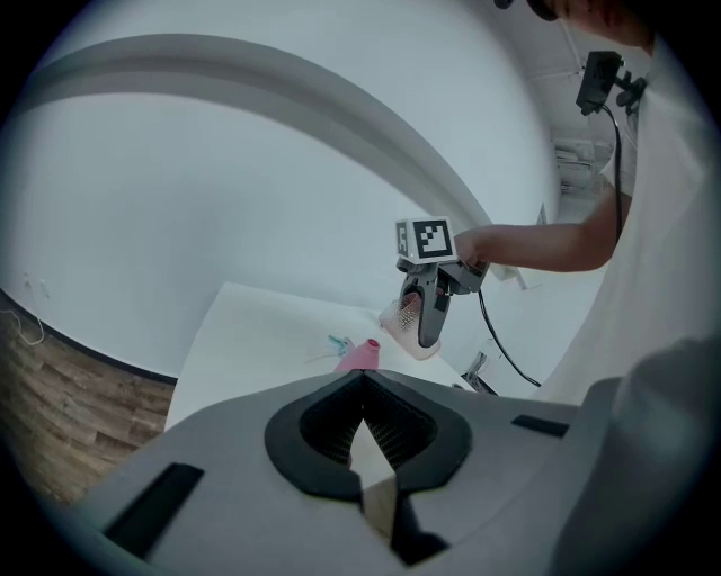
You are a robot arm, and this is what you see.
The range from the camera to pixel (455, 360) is 1766 mm.
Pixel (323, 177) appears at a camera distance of 545 mm.
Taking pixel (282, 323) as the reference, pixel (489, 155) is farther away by 156 mm.
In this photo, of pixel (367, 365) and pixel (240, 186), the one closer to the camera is pixel (367, 365).
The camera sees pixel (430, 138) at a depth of 475 mm.
